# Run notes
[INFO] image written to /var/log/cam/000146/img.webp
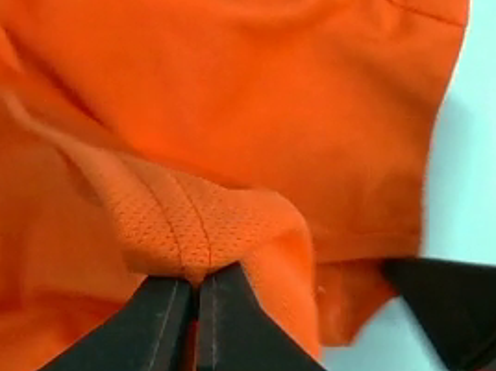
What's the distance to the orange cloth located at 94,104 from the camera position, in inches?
11.4 in
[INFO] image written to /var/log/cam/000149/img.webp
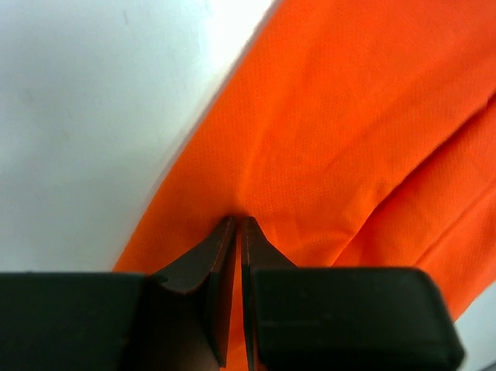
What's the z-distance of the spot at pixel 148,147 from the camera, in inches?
4.9 in
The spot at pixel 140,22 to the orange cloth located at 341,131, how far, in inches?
3.7 in
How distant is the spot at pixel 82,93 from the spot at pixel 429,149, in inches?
6.1 in
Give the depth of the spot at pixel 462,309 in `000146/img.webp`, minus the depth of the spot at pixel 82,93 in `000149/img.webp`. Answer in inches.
10.6 in
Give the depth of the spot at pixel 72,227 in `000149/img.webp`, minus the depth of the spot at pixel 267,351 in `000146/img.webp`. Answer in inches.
1.5 in
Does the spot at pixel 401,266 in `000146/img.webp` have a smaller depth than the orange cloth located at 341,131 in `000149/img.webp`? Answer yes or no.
no
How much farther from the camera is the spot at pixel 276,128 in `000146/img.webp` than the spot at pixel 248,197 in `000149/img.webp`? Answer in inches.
8.3 in
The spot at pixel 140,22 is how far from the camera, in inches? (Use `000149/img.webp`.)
4.1 in
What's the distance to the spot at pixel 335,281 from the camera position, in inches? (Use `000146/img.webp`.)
15.4 in
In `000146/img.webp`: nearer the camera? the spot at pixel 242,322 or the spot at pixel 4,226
the spot at pixel 242,322
